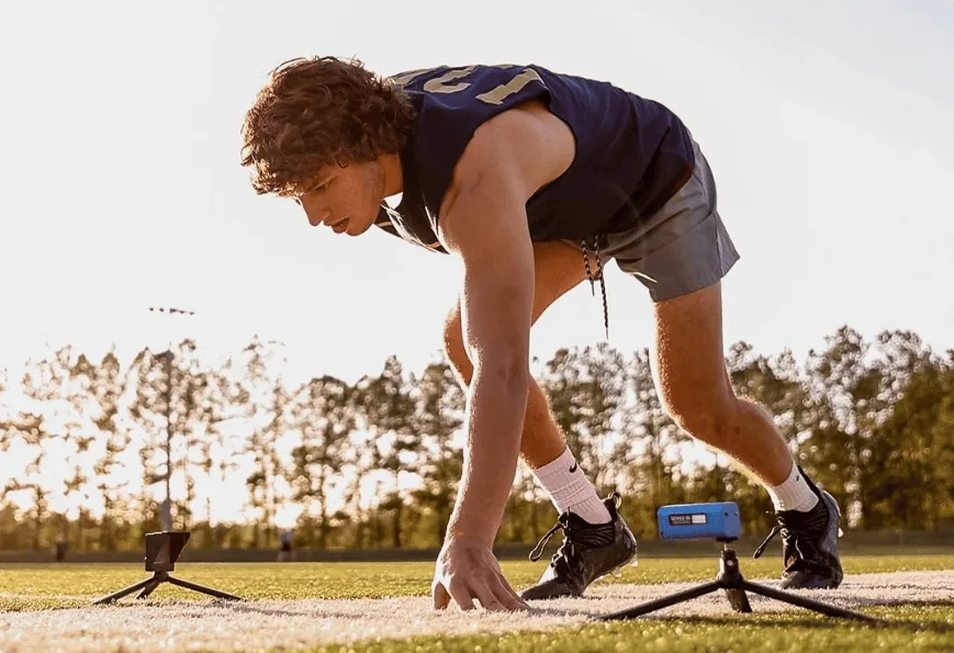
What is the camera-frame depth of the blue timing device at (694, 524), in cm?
263.9
